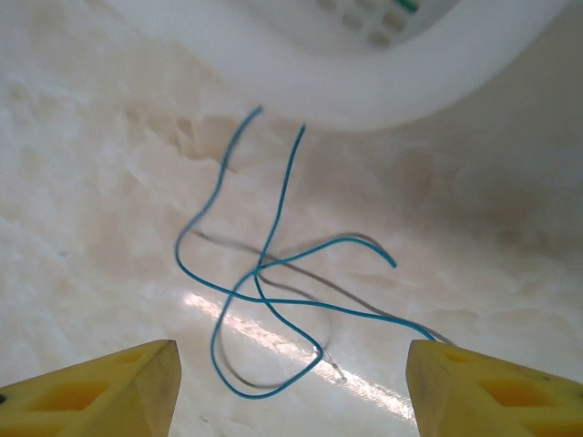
Question: In terms of distance from the camera, does the surface at (444, 238) exceed the surface at (547, 400)?
Answer: Yep.

Question: What's the z-distance of the surface at (213, 219) from the camera, in centimeters? Answer in a sentence.
Answer: From where the picture was taken, the surface at (213, 219) is about 19.5 centimetres away.

Question: Camera distance of the surface at (500, 50), in centimeters? Answer in a sentence.
Answer: The camera sees the surface at (500, 50) at a depth of 14.7 centimetres.

Question: Can you measure the surface at (319, 250) to the surface at (547, 400), in centimeters? Answer in a sentence.
Answer: distance from the surface at (319, 250) to the surface at (547, 400) is roughly 12.0 centimetres

Question: I'd like the distance from the camera to the surface at (319, 250). Answer in centimeters. Tell me briefly.
Answer: The surface at (319, 250) is at a depth of 17.8 centimetres.

Question: nearer the camera? the surface at (557, 268) or the surface at (458, 386)
Answer in a sentence.
Answer: Of the surface at (557, 268) and the surface at (458, 386), the one in front from the camera's view is the surface at (458, 386).

Question: From the surface at (213, 219), how far is the surface at (500, 50), in centimeters? Answer in a sentence.
Answer: The vector from the surface at (213, 219) to the surface at (500, 50) has a length of 15.4 centimetres.

